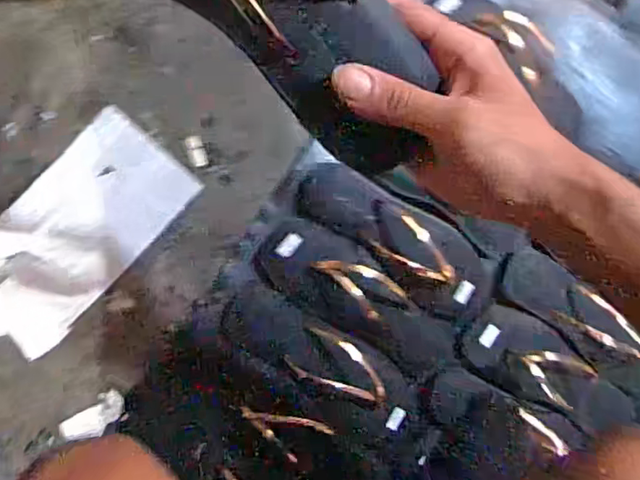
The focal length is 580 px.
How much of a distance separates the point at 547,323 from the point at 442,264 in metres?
0.153

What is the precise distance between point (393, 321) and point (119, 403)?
30.6 cm

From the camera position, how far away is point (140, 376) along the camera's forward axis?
1.966 ft

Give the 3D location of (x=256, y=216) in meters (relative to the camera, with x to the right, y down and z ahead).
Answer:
(-0.070, -0.026, 0.626)

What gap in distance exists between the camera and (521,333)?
2.181ft

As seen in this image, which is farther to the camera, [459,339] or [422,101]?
[459,339]

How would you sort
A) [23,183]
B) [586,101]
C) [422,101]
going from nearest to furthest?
[422,101], [23,183], [586,101]

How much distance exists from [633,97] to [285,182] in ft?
1.522

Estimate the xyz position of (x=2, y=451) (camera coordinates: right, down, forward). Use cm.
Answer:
(-31.2, 20.8, 54.6)

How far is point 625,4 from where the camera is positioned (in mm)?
728

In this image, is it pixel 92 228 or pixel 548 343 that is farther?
pixel 548 343

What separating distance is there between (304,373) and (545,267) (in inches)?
11.68

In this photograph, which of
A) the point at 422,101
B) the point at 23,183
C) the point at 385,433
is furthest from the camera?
the point at 385,433

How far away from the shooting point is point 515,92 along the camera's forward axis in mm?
284

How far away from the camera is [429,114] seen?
0.270 metres

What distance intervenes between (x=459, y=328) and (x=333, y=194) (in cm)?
20.9

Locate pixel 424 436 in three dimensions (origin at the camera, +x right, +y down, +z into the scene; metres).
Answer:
(0.116, 0.221, 0.645)

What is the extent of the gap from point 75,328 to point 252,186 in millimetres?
236

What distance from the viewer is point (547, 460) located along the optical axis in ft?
2.119

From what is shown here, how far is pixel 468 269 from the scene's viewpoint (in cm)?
66.2

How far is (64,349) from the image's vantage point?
22.77 inches

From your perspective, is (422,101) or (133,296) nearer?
(422,101)

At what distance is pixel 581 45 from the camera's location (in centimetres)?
72.6
